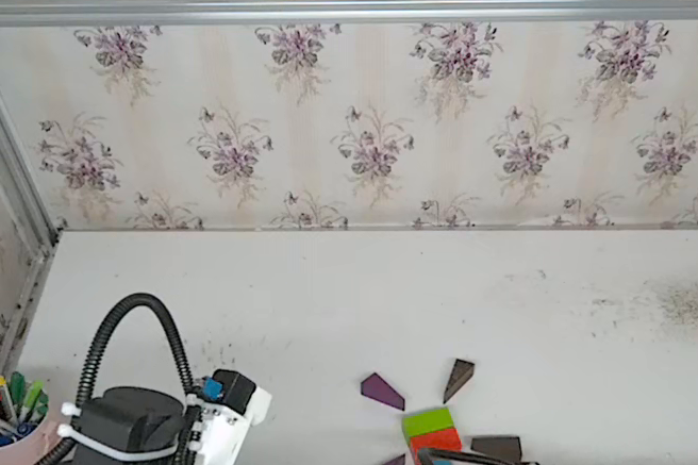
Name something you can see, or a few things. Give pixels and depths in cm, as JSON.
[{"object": "green rectangular block", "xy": [428, 421], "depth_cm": 99.9}, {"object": "red rectangular block", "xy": [417, 424], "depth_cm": 100.5}]
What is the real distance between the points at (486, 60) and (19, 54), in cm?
62.1
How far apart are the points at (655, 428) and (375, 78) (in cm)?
59.9
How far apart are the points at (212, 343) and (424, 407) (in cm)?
31.3
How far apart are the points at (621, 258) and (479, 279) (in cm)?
24.3
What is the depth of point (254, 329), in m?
1.112
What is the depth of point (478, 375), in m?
1.050
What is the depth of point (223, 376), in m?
0.634
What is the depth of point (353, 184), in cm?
120.6
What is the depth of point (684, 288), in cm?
115.4
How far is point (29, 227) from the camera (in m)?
1.203
